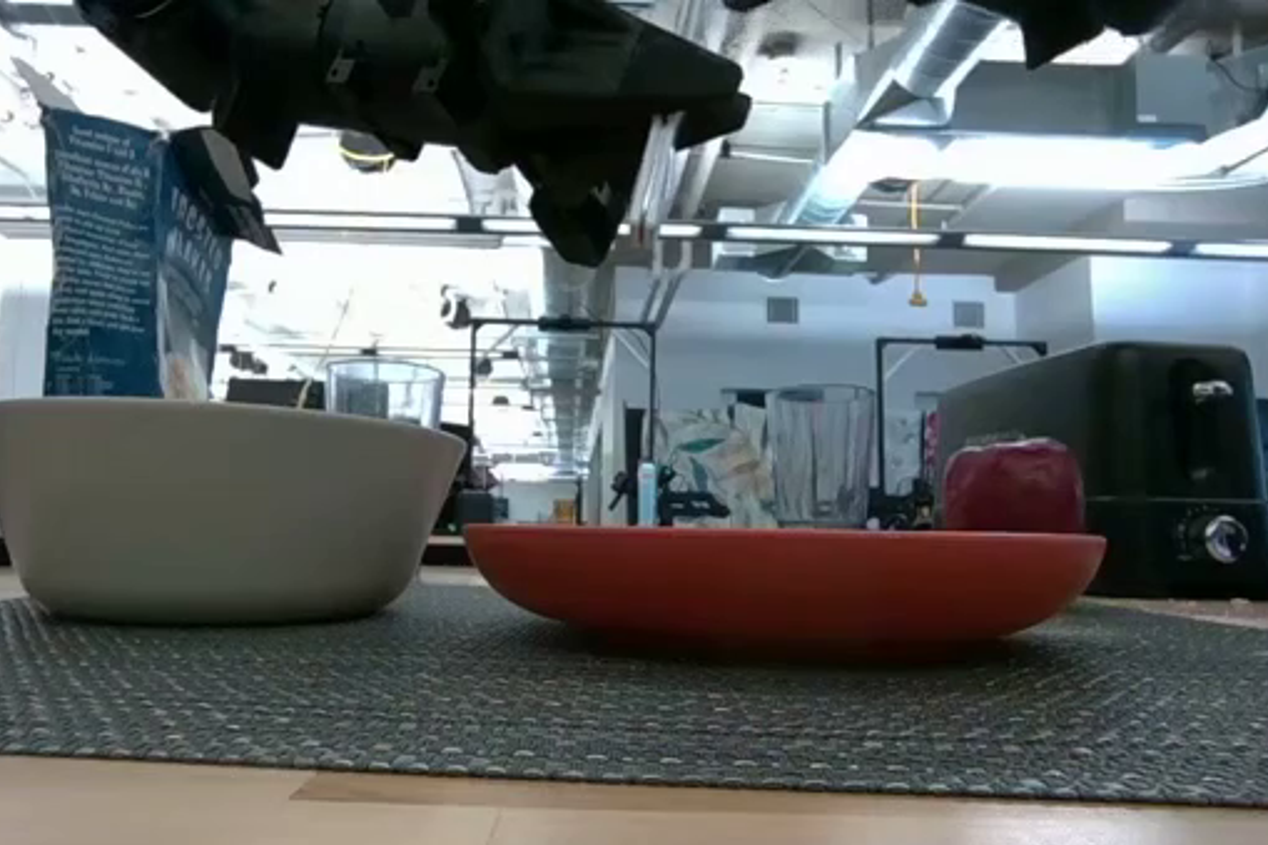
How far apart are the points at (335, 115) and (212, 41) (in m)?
0.068
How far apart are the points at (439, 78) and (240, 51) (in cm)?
10.3
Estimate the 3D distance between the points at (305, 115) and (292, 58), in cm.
2.6
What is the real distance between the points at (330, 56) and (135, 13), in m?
0.089
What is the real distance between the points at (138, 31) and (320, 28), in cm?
8.2
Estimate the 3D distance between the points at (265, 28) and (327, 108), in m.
0.036
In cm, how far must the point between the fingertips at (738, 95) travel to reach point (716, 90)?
1.1
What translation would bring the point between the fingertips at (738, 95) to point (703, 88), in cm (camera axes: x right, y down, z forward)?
-1.2, 0.1, -0.7
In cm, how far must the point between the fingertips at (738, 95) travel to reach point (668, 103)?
2.3
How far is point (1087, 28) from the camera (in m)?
0.372
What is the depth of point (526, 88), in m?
0.259
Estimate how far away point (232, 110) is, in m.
0.330
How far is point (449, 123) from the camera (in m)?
0.293
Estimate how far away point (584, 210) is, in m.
0.376
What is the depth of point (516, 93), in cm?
25.9
